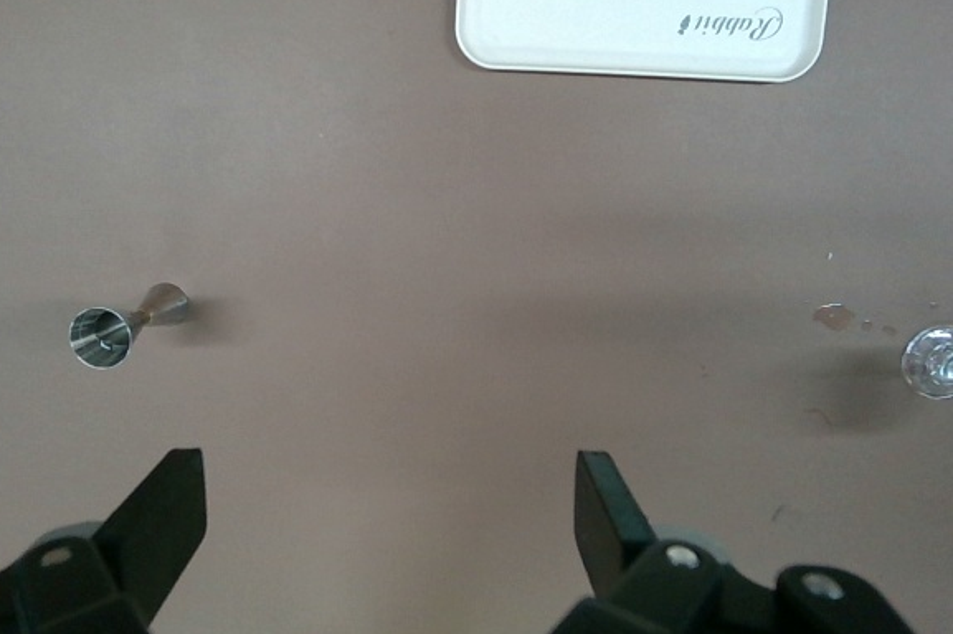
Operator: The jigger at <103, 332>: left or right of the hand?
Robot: Left.
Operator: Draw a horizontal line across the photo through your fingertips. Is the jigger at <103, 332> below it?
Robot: No.
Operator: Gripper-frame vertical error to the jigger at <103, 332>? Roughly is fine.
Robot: Down: 3 cm.
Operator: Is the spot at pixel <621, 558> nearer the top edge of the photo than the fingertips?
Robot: No.
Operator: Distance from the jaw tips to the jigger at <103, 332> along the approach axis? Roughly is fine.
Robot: 32 cm.
